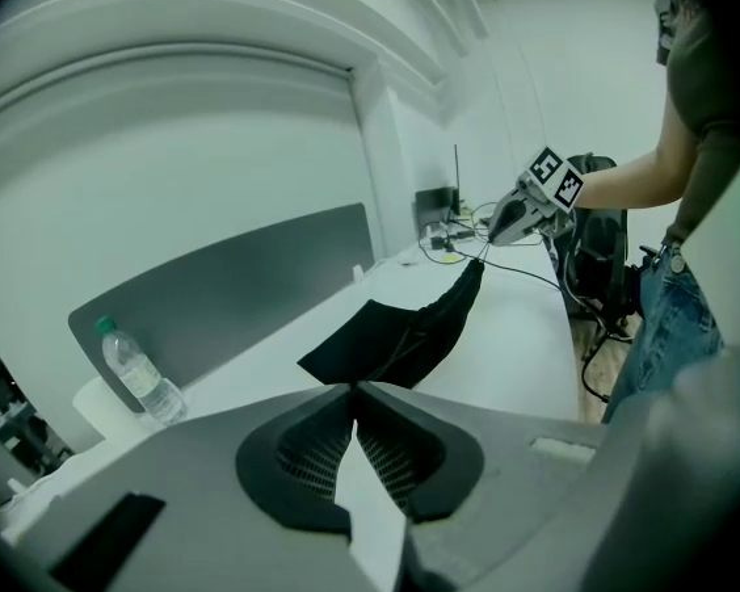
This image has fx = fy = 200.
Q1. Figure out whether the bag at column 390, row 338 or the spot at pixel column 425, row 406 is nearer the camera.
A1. spot at pixel column 425, row 406

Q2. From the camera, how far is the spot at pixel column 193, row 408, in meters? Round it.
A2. 0.27

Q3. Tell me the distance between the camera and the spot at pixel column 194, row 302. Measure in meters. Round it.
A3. 0.31

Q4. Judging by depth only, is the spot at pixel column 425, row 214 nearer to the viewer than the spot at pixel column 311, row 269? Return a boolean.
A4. false

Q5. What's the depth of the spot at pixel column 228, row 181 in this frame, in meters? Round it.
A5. 0.49

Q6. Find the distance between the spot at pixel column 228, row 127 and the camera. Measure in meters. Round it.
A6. 0.44

